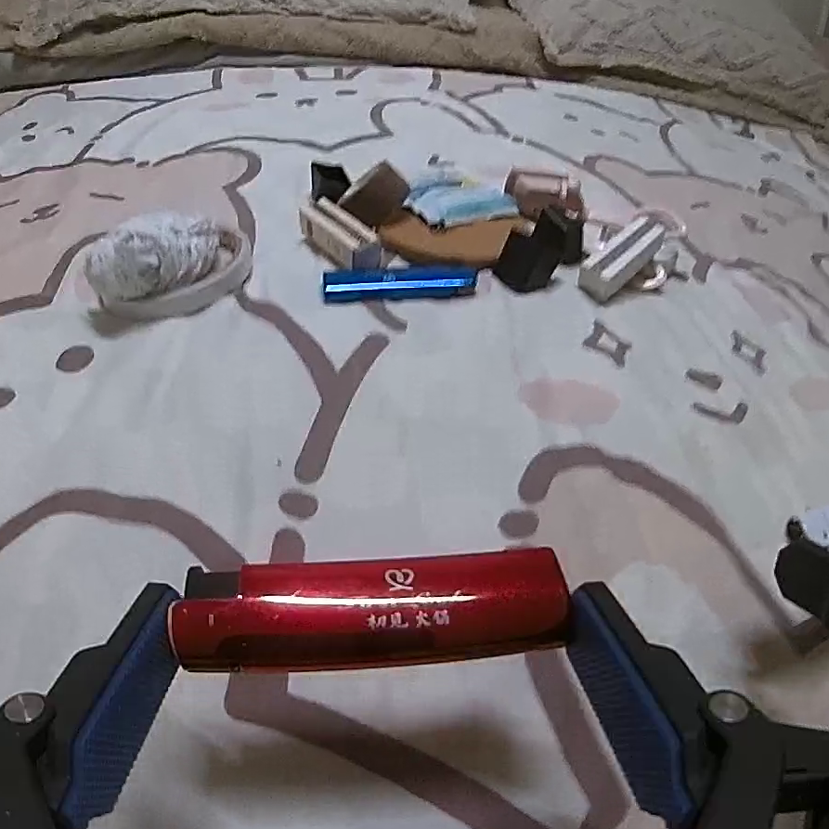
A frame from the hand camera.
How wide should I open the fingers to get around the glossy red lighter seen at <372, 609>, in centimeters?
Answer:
About 2 centimeters across.
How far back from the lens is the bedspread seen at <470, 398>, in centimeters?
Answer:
The bedspread seen at <470, 398> sits about 24 centimeters away.
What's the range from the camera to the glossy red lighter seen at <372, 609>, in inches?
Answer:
Around 4 inches.
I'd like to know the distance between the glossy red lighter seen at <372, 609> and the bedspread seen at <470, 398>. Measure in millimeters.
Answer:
The distance is about 146 millimeters.
